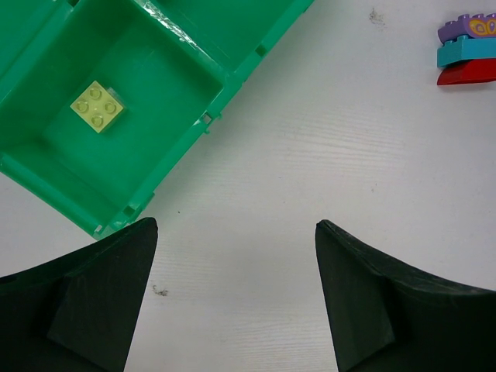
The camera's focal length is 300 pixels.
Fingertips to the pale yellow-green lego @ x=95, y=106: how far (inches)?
Approx. 7.2 in.

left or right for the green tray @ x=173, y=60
Left.

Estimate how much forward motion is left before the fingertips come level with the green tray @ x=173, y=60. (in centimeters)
Approx. 18.4 cm.

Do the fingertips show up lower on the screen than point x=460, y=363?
No.

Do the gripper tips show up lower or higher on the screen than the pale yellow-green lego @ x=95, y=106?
Lower.

